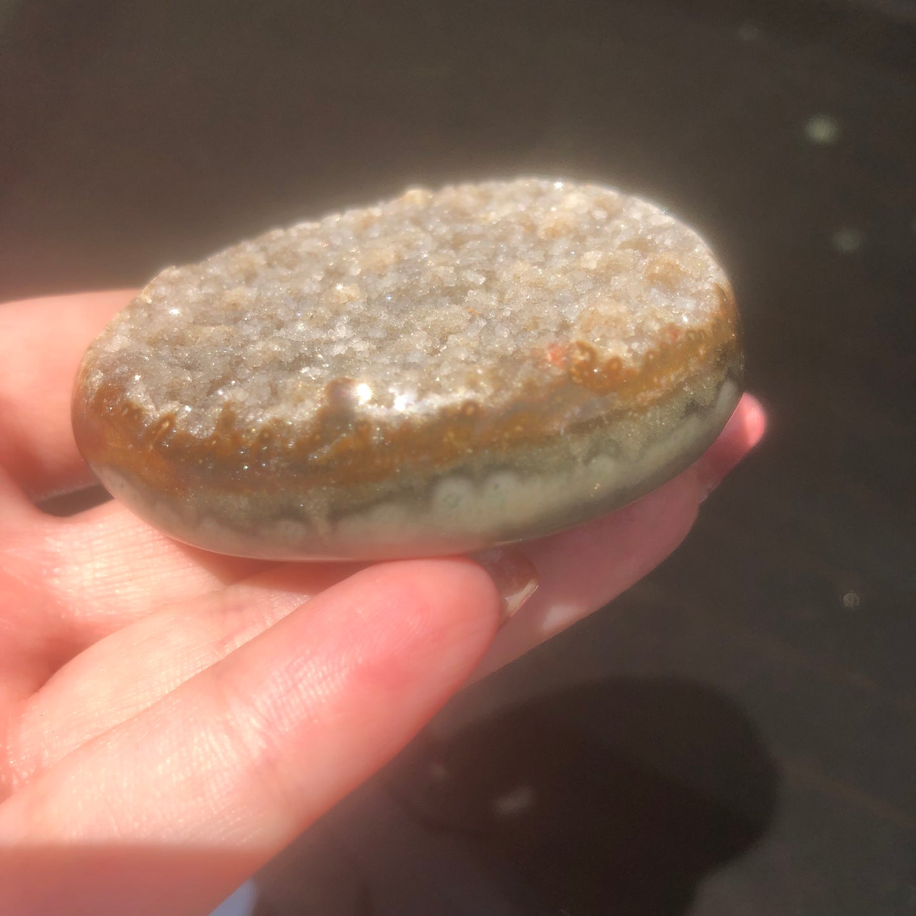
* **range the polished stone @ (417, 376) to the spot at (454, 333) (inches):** 0.3
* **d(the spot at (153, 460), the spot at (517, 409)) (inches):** 1.4
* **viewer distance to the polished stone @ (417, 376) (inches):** 3.8
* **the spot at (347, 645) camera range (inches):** 3.7
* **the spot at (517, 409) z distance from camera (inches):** 3.8
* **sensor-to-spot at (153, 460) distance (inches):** 4.0
